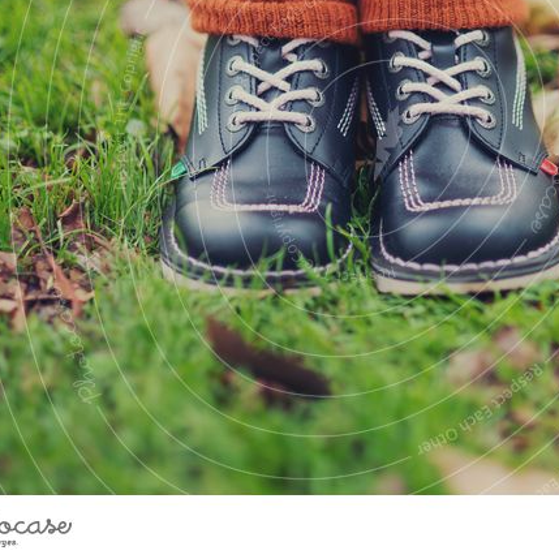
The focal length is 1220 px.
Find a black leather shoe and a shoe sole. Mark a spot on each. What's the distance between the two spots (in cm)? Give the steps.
Black leather shoe: at (460, 167), depth ≈ 63.6 cm
Shoe sole: at (468, 286), depth ≈ 60.8 cm
Offset across the image ≈ 5.9 cm
Depth offset = 63.6 − 60.8 = 2.8 cm
Total distance = √(offset across the image² + depth offset²) = √(5.9² + 2.8²) = 6.5 cm
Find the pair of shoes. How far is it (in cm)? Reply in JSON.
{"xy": [422, 164], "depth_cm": 64.1}
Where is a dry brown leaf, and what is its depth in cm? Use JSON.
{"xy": [538, 480], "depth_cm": 55.7}
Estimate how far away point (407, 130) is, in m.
0.655
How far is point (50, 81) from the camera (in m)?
0.739
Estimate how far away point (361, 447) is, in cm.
54.4
